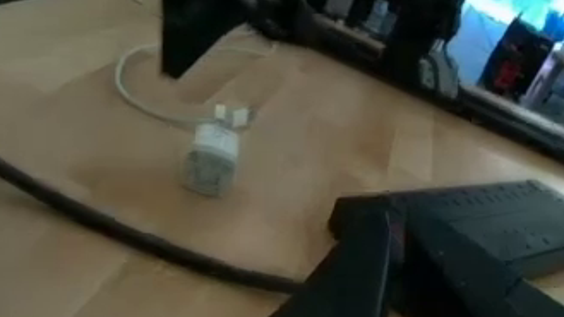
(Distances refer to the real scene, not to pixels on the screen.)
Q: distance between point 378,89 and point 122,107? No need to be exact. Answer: ~33 cm.
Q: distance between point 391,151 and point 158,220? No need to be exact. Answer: ~27 cm.
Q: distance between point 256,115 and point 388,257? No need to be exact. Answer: ~42 cm.
